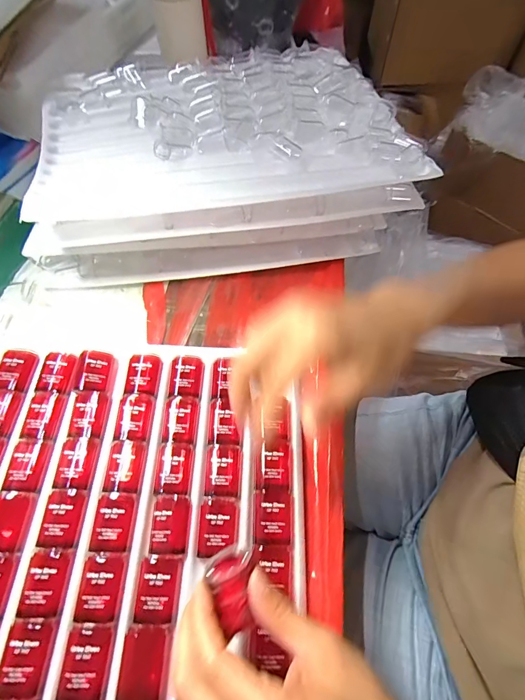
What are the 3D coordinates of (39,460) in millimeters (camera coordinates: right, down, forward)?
(-190, 94, 307)

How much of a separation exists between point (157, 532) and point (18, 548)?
0.360 feet

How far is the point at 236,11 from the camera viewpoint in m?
0.56

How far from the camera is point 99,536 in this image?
274 mm

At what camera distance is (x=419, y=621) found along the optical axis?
1.093 ft

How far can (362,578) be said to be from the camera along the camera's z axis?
0.36m

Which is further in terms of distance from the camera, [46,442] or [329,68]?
[329,68]

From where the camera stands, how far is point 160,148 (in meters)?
0.36

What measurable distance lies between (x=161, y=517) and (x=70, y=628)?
0.299 feet

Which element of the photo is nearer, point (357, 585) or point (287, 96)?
point (357, 585)

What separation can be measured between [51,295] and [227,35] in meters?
0.52

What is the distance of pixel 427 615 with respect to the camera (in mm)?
329

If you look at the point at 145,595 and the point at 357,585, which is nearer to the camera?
the point at 145,595

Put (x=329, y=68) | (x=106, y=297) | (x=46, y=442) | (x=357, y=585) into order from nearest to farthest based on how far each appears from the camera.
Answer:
(x=46, y=442), (x=357, y=585), (x=106, y=297), (x=329, y=68)

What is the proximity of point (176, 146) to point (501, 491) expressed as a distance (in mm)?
437

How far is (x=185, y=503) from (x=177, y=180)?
0.29 meters

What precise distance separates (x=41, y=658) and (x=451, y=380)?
78.4 centimetres

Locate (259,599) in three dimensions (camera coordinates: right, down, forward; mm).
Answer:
(-2, 140, 203)

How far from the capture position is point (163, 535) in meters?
0.28

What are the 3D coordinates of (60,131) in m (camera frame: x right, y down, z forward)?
(-0.226, -0.245, 0.405)

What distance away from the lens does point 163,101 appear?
1.308 ft

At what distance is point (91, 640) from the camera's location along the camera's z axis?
24.7cm

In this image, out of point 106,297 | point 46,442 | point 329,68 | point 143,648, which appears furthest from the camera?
point 329,68
